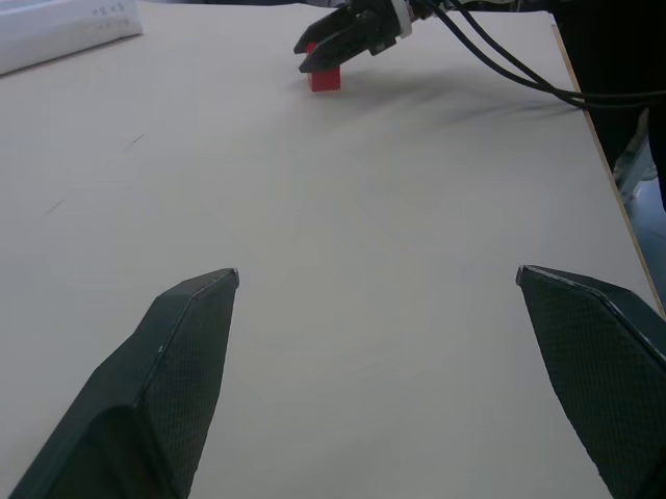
Depth estimate for the red cube at x=323, y=78, please.
Answer: about 421 millimetres
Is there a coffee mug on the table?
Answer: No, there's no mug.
Range to the spot at pixel x=185, y=460?
Answer: about 67 millimetres
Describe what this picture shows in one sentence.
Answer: Two dark gripper fingers frame a pale tabletop, with another black gripper at a small red block near the far edge and a white object in the top left corner.
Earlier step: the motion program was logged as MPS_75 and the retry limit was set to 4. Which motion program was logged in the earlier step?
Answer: MPS_75
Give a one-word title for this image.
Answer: Robotics
